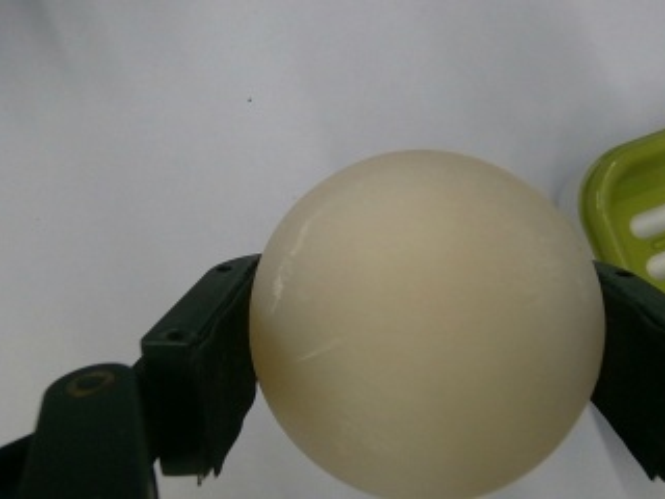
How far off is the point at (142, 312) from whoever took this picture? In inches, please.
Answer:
7.7 inches
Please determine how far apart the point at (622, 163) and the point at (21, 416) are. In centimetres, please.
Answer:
25.3 centimetres
